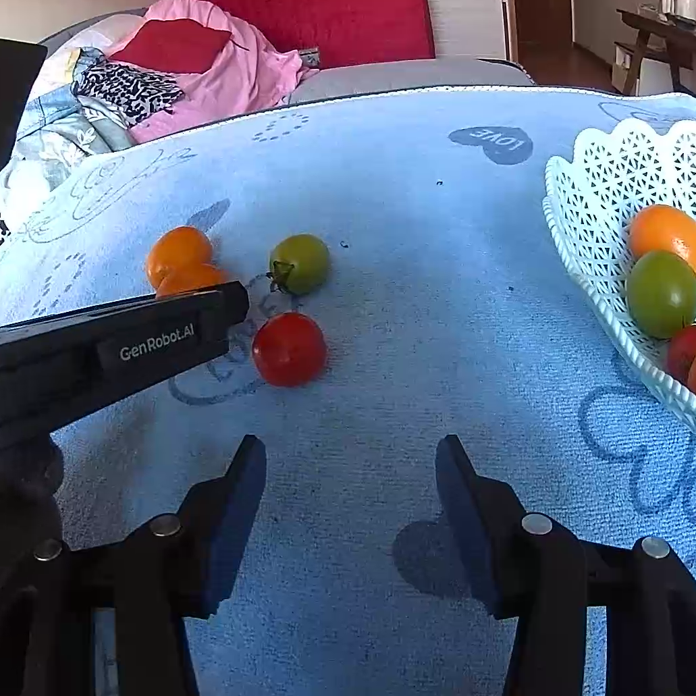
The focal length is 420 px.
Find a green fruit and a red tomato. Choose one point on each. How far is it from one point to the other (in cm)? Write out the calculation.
Green fruit: at (297, 260), depth: about 18.5 cm
Red tomato: at (289, 345), depth: about 15.4 cm
Offset across the image: about 3.9 cm
Depth offset = 18.5 - 15.4 = 3.1 cm
Straight-line distance = sqrt(offset across the image^2 + depth offset^2) = sqrt(3.9^2 + 3.1^2) = 5.0 cm
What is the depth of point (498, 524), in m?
0.076
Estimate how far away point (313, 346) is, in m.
0.156
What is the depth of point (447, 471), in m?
0.109
